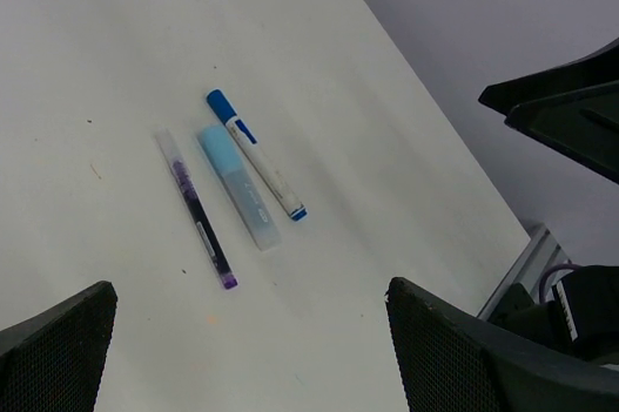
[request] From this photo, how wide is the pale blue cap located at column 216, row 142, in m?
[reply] 0.025 m
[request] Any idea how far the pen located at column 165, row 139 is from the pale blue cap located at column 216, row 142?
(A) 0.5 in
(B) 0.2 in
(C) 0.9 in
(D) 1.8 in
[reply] D
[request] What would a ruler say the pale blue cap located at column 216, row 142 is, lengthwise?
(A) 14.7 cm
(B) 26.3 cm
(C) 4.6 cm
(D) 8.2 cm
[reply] C
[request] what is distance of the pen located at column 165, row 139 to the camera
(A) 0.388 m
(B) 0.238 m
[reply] A
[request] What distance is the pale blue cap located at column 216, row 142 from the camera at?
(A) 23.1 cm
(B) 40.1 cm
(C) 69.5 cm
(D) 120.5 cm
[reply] B
